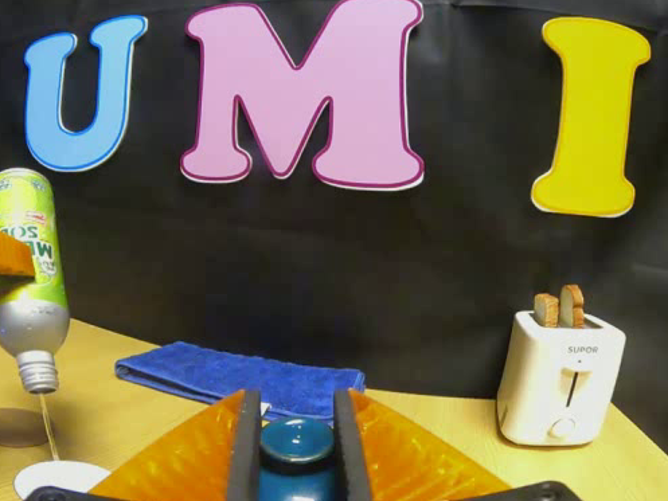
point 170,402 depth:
551 mm.
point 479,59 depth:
512 mm.
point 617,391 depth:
518 mm.
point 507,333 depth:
595 mm.
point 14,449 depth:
322 mm.
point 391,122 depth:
567 mm.
